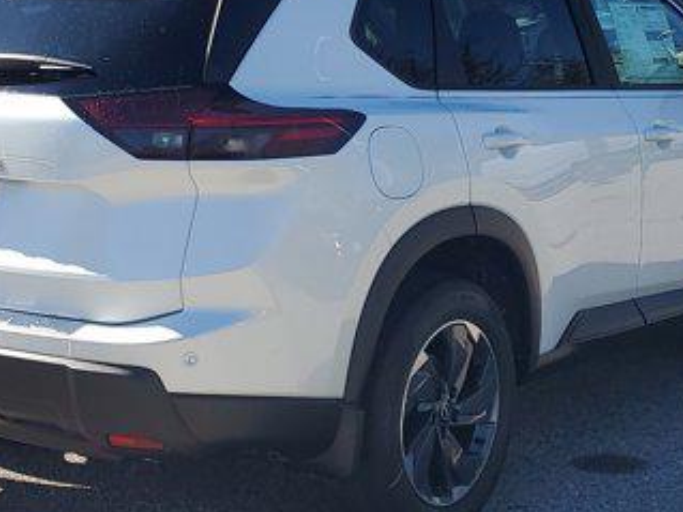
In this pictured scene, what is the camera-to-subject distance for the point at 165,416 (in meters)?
3.89

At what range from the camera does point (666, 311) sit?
5671 mm

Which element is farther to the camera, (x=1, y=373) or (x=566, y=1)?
(x=566, y=1)

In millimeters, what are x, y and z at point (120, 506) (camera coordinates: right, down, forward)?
(-706, 801, 4939)

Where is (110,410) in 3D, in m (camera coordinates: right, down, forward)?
(-0.58, 0.39, 3.89)

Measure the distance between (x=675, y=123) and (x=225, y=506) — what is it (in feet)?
7.13

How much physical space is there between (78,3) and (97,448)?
48.0 inches

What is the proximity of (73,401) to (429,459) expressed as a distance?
1193mm

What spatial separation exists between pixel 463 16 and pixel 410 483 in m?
1.48

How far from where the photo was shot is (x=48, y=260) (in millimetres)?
4014

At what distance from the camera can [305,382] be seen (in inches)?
161

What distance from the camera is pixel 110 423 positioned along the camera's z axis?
3.90 m

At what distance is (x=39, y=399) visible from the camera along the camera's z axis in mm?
3969

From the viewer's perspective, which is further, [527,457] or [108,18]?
[527,457]

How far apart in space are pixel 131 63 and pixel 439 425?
1455mm

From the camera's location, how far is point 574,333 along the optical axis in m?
5.16

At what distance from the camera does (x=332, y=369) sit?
414cm

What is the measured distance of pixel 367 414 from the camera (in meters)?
4.28

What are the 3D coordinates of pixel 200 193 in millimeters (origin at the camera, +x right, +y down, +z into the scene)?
(-363, -160, 3932)

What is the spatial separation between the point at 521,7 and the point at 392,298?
4.38 ft

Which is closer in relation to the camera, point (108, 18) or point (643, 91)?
point (108, 18)
